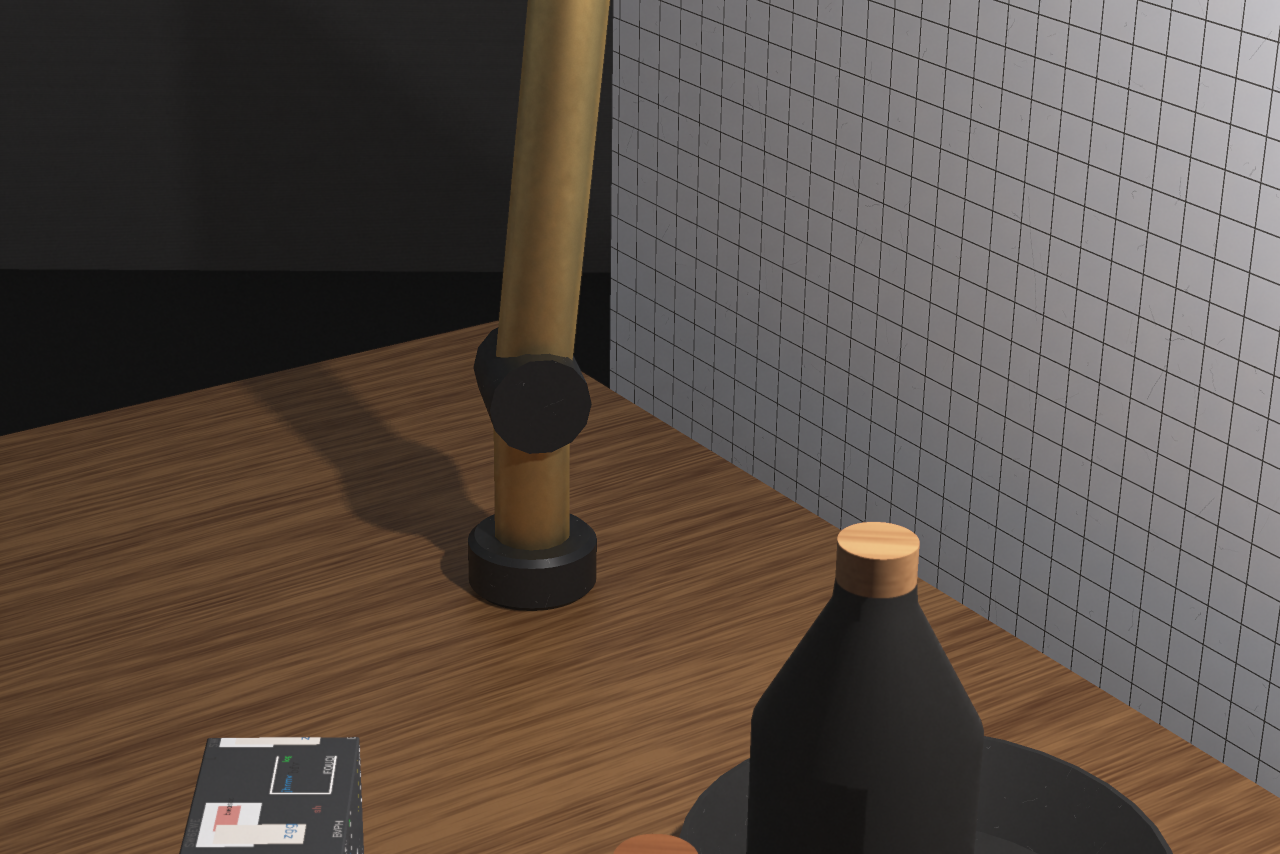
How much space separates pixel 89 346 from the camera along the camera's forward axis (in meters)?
4.206

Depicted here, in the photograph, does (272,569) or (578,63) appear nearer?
(578,63)

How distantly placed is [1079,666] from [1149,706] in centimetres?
6.4

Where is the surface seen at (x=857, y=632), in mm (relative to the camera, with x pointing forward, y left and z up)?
(887, -79, -75)

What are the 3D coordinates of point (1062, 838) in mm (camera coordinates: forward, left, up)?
(1239, -215, -209)

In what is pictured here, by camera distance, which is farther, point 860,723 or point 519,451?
point 519,451

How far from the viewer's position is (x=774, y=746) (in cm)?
90.2

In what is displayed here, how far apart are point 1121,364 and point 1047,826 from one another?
361 millimetres

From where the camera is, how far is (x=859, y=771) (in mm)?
883

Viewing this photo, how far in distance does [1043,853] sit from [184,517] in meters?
0.632

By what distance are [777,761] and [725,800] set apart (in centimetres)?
33.5

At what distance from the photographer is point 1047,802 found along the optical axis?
1249 millimetres

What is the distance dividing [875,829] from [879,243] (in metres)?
0.832

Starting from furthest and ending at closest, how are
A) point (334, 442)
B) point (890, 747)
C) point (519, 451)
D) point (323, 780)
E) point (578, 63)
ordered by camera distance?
point (334, 442)
point (519, 451)
point (578, 63)
point (323, 780)
point (890, 747)

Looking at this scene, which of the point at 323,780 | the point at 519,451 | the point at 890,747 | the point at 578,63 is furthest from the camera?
the point at 519,451

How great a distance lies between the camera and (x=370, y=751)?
1335 millimetres

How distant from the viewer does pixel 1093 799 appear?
1233mm

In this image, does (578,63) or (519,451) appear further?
(519,451)

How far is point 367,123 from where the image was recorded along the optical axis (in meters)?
4.438

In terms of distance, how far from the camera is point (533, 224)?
1397mm

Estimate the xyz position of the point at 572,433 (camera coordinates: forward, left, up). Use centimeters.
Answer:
(144.2, 4.0, -0.4)

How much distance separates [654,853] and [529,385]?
0.606 m

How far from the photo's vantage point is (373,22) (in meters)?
4.361
